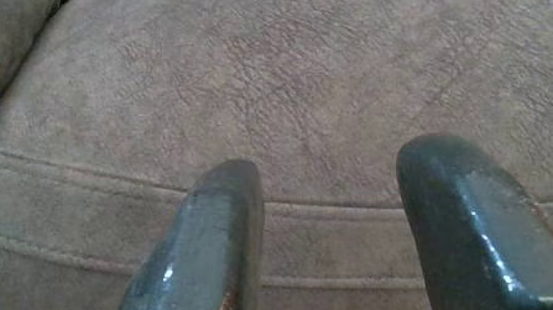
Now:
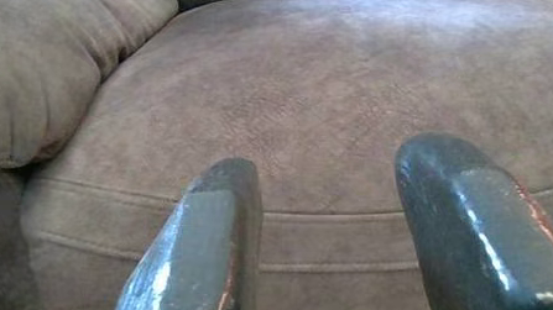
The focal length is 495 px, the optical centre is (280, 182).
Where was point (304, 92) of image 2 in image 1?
[358, 12]
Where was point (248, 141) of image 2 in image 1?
[270, 91]
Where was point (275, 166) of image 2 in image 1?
[313, 131]
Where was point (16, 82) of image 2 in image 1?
out of view
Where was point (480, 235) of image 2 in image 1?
on the gripper
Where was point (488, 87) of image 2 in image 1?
out of view
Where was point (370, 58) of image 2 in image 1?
out of view
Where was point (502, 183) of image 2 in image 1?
on the gripper
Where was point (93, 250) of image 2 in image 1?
[43, 254]
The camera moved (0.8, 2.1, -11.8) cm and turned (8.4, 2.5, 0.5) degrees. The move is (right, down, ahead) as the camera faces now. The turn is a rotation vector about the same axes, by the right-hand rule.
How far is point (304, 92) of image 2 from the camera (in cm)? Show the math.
Match in image 1: (358, 12)
Lens distortion: small
Without the rotation = (358, 12) rotated by (-8.4, -2.5, -0.5) degrees = (332, 90)
Shift in x = 332 − 304 = 28 px
Pixels from centre = 332 − 280 = 52 px
Depth = (focal length × move right − pixels from centre × move ahead) ÷ shift = (495 × 0.8 − 52 × (-11.8)) ÷ 28 = (396 − (-613.6)) ÷ 28 = 1009.6 ÷ 28 = 36.1 cm
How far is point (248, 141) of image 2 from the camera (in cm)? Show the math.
Match in image 1: (270, 91)
Lens distortion: small
Without the rotation = (270, 91) rotated by (-8.4, -2.5, -0.5) degrees = (248, 165)
Shift in y = 165 − 141 = 24 px
Pixels from centre = 165 − 182 = -17 px
Depth = (focal length × move down − pixels from centre × move ahead) ÷ shift = (495 × 2.1 − (-17) × (-11.8)) ÷ 24 = (1039.5 − 200.6) ÷ 24 = 838.9 ÷ 24 = 35.0 cm
